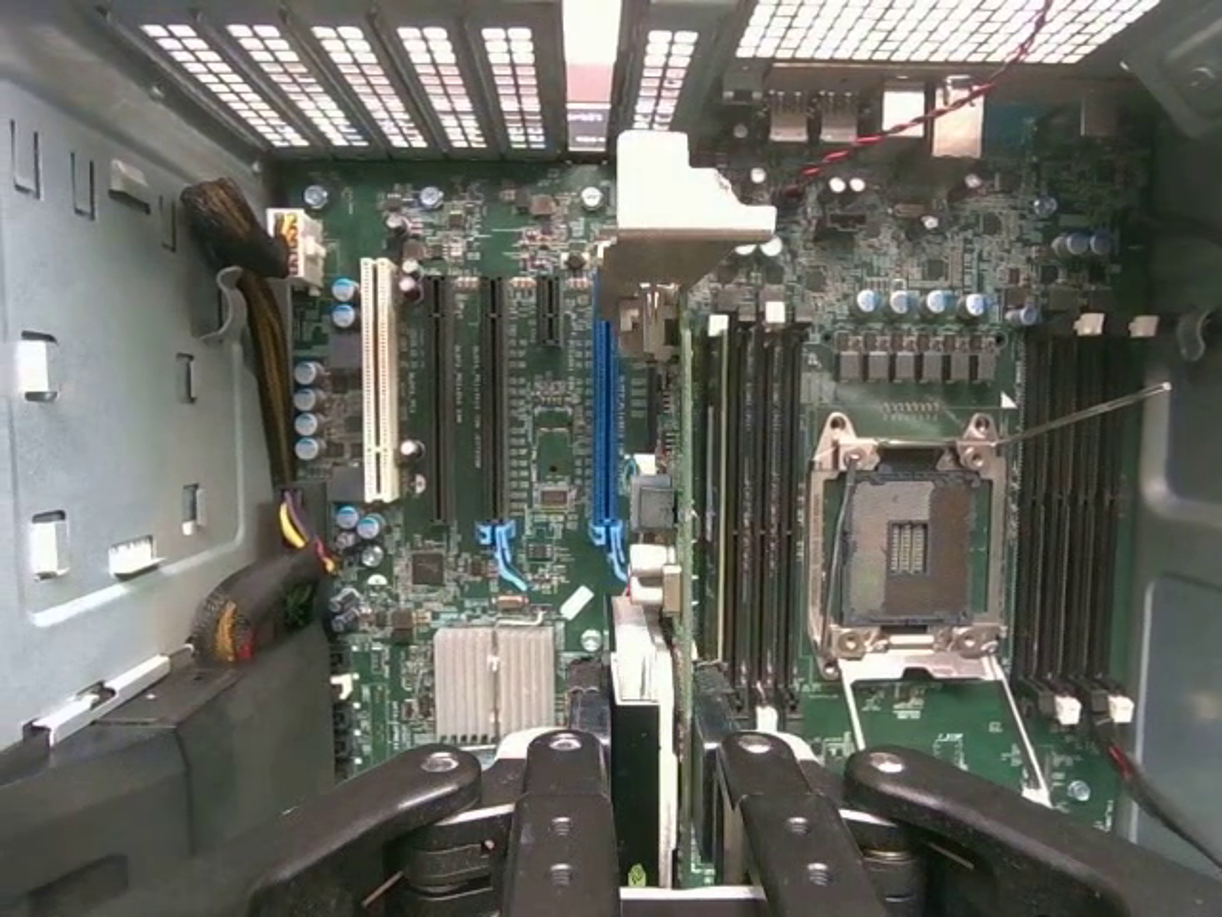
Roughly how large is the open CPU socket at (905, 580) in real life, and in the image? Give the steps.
Actual size ≈ 8.6 cm
Endpoints: (905, 440), (905, 669)
Size in the image = 669 − 440 = 229 px
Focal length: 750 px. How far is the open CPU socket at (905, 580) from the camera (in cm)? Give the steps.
Distance from the camera = focal length × actual size ÷ size in the image = 750 × 8.6 ÷ 229 = 28.2 cm
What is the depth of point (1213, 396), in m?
0.262
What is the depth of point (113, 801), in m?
0.156
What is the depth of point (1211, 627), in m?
0.259
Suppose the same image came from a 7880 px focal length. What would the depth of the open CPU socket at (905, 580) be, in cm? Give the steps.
Distance from the camera = focal length × actual size ÷ size in the image = 7880 × 8.6 ÷ 229 = 295.9 cm
